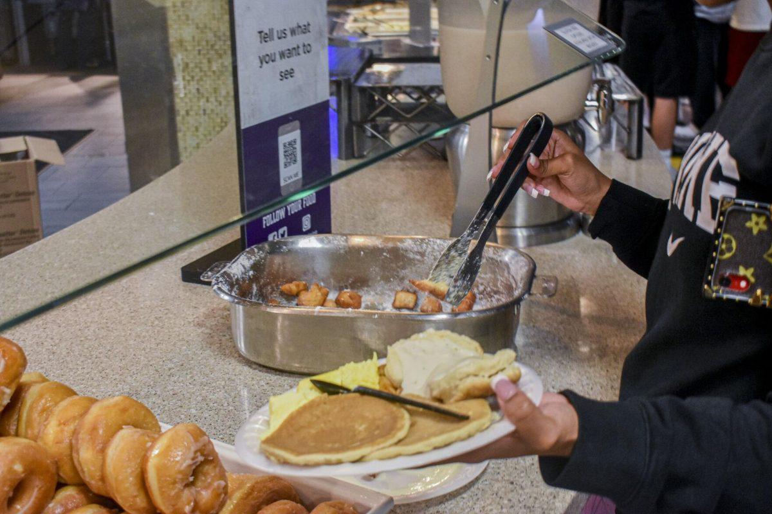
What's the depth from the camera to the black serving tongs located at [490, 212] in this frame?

around 152.4 centimeters

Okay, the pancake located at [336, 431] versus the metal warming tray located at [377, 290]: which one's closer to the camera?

the pancake

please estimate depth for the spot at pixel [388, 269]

around 203.7 centimeters

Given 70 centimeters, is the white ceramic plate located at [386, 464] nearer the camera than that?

no

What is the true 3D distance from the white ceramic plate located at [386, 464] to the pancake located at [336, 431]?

around 7.1 centimeters

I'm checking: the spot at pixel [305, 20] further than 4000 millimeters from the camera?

no

